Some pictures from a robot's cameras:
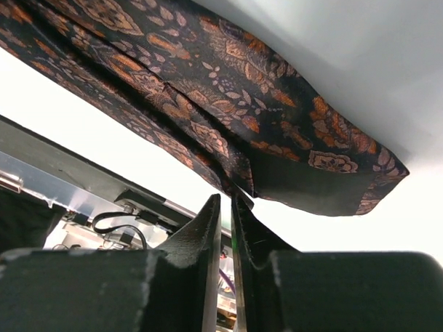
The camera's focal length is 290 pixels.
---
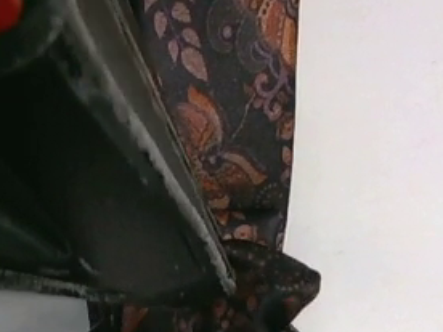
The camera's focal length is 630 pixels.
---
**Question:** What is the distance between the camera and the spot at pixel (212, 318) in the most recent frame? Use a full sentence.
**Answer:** The z-distance from the camera to the spot at pixel (212, 318) in the most recent frame is 0.129 m.

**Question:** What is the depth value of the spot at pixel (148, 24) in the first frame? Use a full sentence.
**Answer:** The depth at the spot at pixel (148, 24) in the first frame is 0.084 m.

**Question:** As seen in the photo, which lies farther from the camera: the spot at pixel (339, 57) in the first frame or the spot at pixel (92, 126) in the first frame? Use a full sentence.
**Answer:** Given the spot at pixel (339, 57) in the first frame and the spot at pixel (92, 126) in the first frame, the farther one from the lens is the spot at pixel (92, 126) in the first frame.

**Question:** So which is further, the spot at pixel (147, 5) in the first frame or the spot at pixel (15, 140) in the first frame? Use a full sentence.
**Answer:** Comparing the spot at pixel (15, 140) in the first frame and the spot at pixel (147, 5) in the first frame, the more distant object is the spot at pixel (15, 140) in the first frame.

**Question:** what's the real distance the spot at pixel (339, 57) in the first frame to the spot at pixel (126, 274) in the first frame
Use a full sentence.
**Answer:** The spot at pixel (339, 57) in the first frame and the spot at pixel (126, 274) in the first frame are 0.076 m apart.

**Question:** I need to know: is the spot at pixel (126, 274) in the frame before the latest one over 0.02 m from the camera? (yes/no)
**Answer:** yes

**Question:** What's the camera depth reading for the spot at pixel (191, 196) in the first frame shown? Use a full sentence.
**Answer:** The distance between the camera and the spot at pixel (191, 196) in the first frame shown comes out to 0.251 m.

